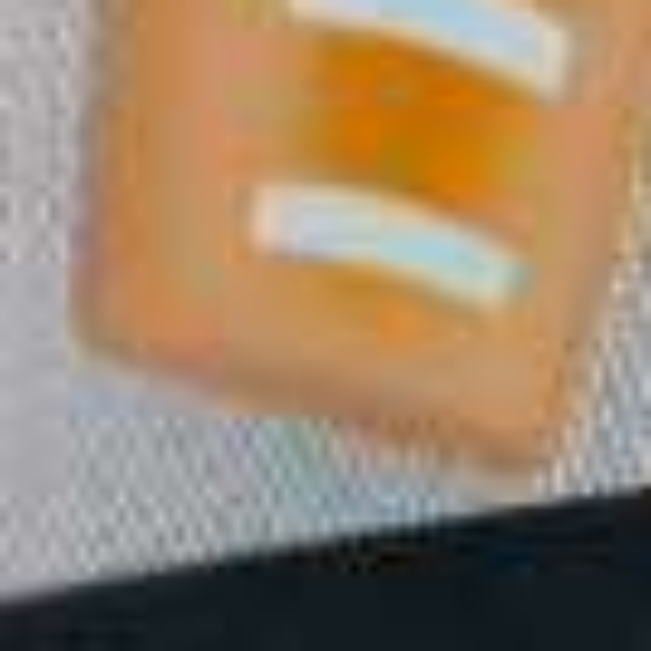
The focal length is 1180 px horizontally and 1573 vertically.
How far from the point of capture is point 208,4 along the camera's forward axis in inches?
3.60

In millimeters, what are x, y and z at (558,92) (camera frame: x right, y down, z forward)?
(19, -14, 94)

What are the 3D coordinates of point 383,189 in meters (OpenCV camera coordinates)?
(0.005, -0.008, 0.096)

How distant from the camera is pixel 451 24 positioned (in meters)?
0.091

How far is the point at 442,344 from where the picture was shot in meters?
0.103

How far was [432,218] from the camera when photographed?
0.098 meters

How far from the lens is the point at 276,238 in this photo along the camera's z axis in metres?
0.098

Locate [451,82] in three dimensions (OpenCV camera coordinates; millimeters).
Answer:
(10, -14, 93)

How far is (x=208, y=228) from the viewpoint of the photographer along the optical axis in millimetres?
99

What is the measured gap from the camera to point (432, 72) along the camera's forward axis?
0.304 feet

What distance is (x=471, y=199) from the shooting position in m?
0.097

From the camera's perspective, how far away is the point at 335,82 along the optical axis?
0.305ft
